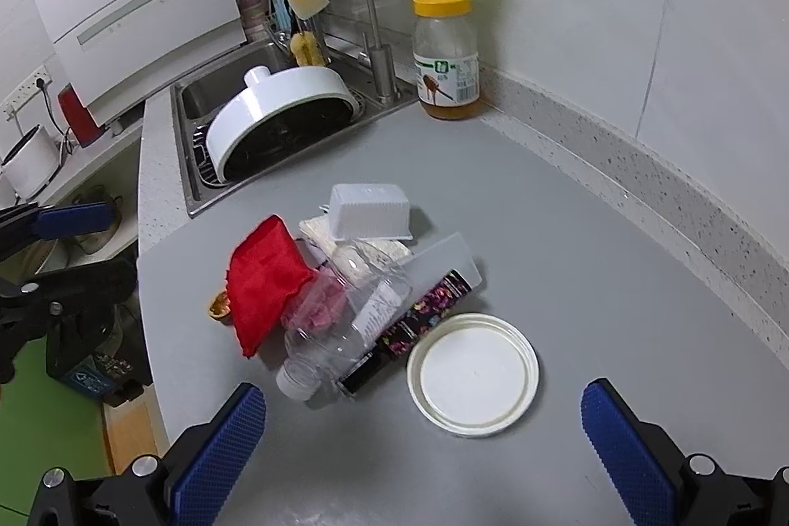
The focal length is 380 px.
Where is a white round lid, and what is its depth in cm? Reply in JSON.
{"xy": [474, 371], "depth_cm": 27.9}
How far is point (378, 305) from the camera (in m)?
0.29
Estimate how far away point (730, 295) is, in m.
0.29
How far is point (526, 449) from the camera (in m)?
0.25
